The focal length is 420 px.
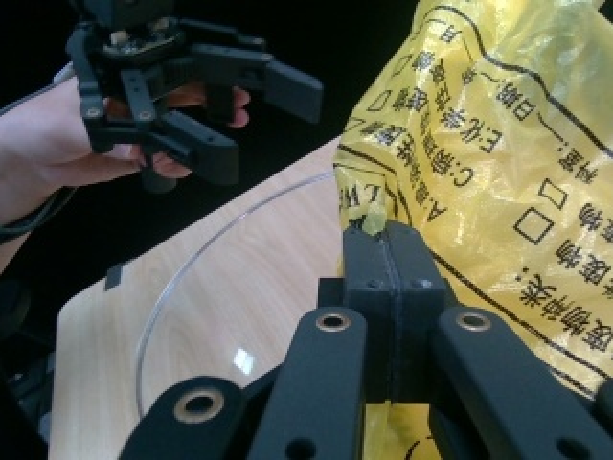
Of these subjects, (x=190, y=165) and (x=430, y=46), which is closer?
(x=430, y=46)

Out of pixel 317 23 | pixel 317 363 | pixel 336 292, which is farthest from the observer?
pixel 317 23

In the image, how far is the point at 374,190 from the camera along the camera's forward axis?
11.2 centimetres

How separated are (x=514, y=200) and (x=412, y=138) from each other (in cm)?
5.2

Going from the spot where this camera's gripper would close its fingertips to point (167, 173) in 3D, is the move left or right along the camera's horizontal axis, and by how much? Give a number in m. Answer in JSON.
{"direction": "left", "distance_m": 0.106}

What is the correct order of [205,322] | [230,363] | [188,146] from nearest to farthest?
[188,146]
[230,363]
[205,322]

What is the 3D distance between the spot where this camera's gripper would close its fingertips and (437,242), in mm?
41

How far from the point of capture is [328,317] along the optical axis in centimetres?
7.3

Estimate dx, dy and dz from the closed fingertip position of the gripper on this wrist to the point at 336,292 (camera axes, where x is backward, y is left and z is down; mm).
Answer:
(18, 12, 5)

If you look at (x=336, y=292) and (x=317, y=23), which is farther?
(x=317, y=23)

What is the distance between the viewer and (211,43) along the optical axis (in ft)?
0.851

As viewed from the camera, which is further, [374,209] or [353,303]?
[374,209]

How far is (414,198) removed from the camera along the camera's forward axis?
0.135 metres

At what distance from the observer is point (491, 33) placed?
0.488 feet

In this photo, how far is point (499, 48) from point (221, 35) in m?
0.173

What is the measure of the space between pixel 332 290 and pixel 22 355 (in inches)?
68.10

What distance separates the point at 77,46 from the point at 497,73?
0.689 feet

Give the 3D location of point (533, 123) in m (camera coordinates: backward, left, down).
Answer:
(-0.147, -0.084, -0.039)

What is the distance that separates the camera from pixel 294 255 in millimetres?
452

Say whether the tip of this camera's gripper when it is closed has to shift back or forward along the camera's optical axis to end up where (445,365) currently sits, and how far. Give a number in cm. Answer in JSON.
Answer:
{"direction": "back", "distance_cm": 4.6}

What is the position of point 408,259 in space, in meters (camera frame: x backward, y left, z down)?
(-0.087, -0.022, 0.006)

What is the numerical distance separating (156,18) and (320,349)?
23.5 centimetres

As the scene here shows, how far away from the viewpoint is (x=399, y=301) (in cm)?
7.6

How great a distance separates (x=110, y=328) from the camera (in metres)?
0.478

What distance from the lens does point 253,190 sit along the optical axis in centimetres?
59.0

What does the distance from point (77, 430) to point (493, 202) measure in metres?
0.408

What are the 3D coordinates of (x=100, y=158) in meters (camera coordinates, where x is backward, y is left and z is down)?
(-0.299, 0.141, -0.049)
